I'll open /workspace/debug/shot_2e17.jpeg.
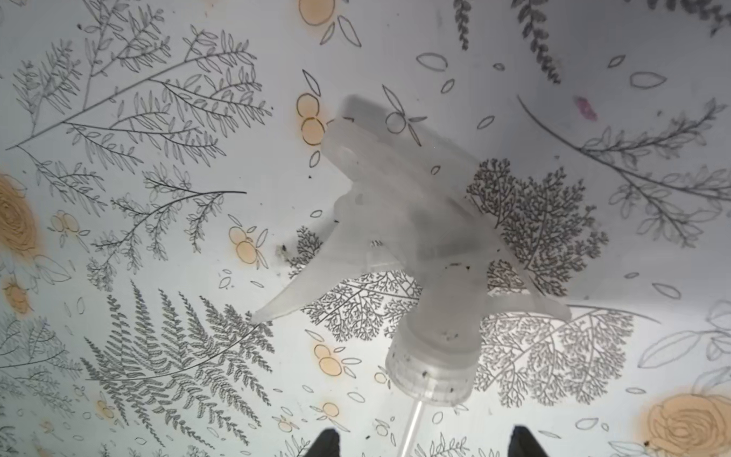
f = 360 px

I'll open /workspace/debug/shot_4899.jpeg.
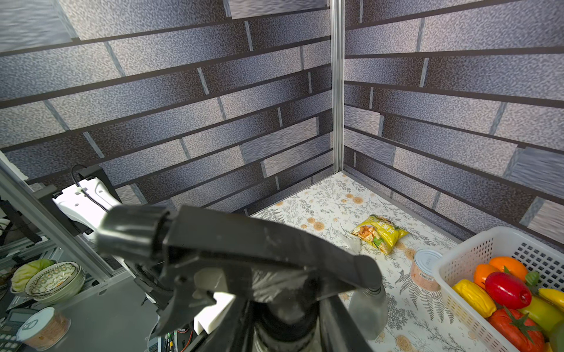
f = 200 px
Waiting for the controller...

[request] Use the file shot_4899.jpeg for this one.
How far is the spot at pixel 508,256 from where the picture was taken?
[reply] Maybe 0.474 metres.
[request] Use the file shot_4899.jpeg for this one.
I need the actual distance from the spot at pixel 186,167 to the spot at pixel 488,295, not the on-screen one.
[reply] It's about 0.849 metres.
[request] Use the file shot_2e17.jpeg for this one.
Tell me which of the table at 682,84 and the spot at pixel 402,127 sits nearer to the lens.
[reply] The table at 682,84 is closer to the camera.
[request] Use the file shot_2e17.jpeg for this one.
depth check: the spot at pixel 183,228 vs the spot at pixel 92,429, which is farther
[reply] I'd go with the spot at pixel 92,429.
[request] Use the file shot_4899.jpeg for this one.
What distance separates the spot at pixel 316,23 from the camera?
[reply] Looks like 0.696 metres.
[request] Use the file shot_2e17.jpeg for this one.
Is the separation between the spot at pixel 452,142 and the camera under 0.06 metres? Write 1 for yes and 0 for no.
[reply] 0
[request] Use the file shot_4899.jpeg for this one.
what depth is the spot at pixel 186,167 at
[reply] Around 0.672 metres.
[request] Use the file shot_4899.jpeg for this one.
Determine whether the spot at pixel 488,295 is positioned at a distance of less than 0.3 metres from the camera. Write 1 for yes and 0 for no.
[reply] 0
